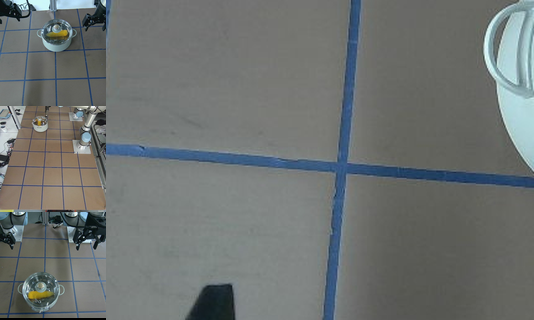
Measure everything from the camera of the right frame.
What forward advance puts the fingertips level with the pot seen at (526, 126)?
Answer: Approximately 0.308 metres
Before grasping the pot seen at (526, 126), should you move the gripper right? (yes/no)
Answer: Yes
